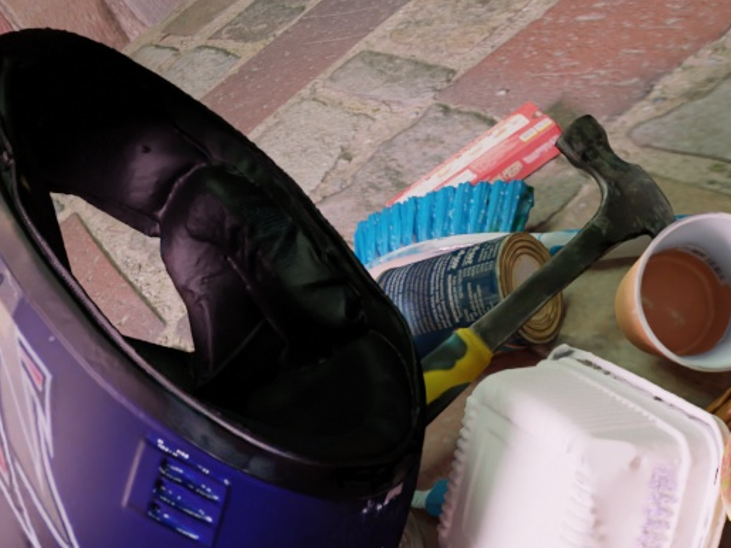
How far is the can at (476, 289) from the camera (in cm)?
86.3
